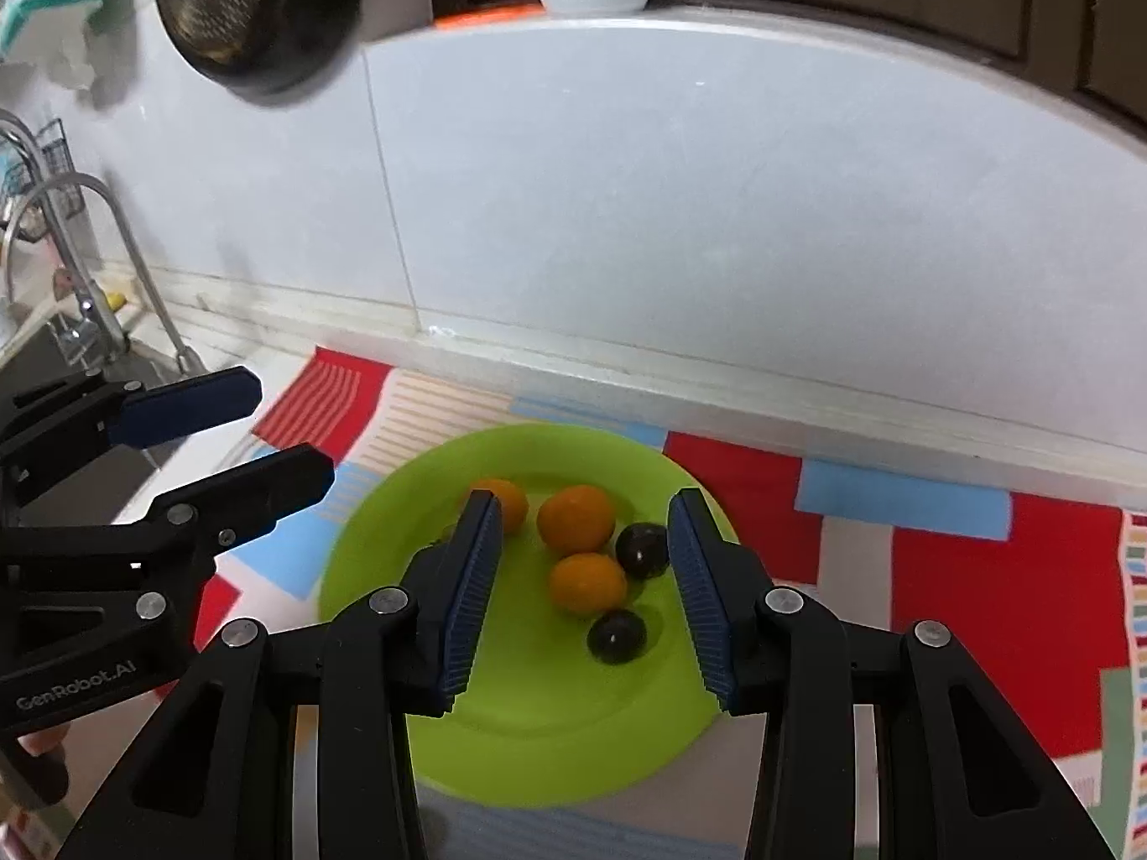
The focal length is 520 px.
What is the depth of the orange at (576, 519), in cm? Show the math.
Real size ≈ 4.0 cm
Edges: (536, 524), (614, 515)
Apparent size = √((614 - 536)² + (524 - 515)²) = 79 px
Distance from the camera = focal length × real size / apparent size = 520 × 4.0 / 79 = 26.3 cm
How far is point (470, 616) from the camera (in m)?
0.08
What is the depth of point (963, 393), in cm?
24.4
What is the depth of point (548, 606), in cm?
24.0
